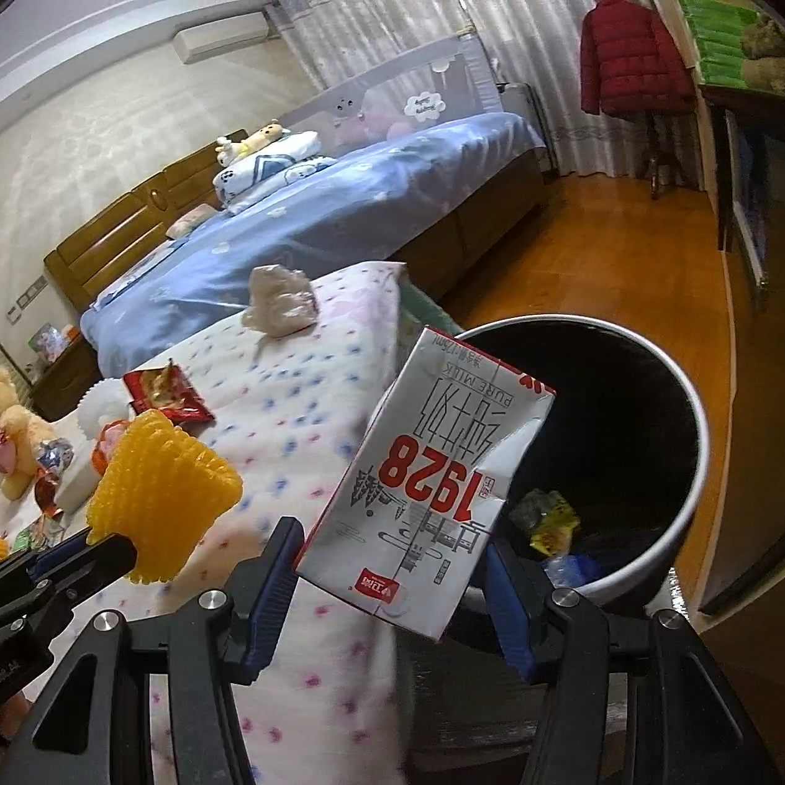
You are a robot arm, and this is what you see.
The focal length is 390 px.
What width must the gripper clear to close on the milk carton in m? -> 0.04 m
